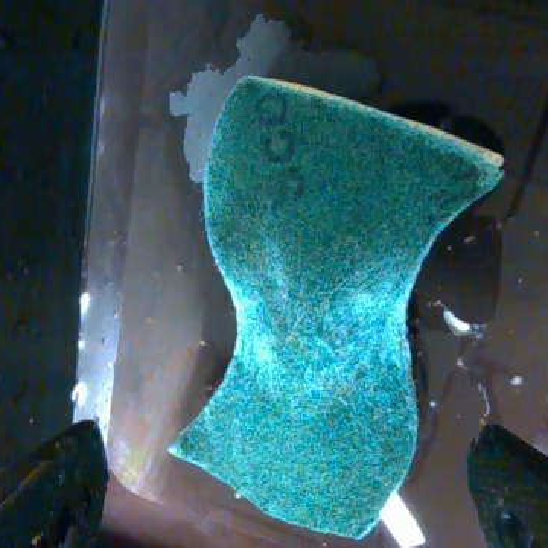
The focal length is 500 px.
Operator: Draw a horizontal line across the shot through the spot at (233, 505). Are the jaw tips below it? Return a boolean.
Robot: false
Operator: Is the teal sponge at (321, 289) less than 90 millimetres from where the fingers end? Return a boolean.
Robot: true
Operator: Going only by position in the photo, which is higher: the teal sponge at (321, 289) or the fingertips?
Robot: the teal sponge at (321, 289)
